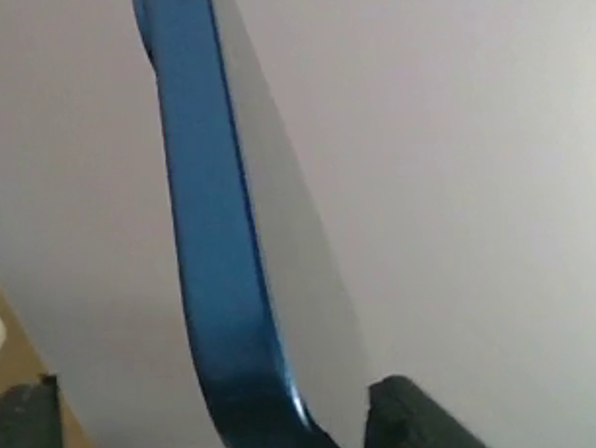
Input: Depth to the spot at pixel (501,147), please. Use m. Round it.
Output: 0.76
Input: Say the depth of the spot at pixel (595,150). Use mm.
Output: 757
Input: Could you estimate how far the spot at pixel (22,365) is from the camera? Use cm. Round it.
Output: 73
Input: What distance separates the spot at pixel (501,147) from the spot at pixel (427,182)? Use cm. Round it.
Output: 8
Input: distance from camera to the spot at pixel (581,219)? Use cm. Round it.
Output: 77
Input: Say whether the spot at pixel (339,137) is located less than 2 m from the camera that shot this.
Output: yes
